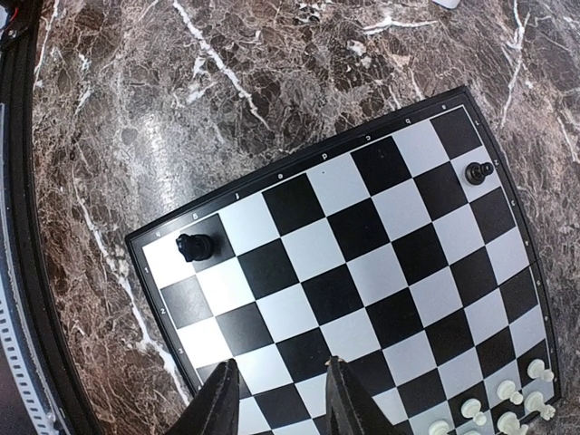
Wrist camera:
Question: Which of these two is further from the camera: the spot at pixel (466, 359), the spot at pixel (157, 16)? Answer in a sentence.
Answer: The spot at pixel (157, 16), it's more distant.

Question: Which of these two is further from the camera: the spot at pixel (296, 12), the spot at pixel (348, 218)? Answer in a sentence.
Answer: The spot at pixel (296, 12), it's more distant.

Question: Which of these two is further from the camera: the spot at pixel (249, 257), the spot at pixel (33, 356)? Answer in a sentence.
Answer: The spot at pixel (33, 356), it's more distant.

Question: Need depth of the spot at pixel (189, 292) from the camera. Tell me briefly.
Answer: Roughly 20.3 centimetres from the viewpoint.

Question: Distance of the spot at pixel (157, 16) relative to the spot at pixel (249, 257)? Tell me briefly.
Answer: ~24.5 centimetres

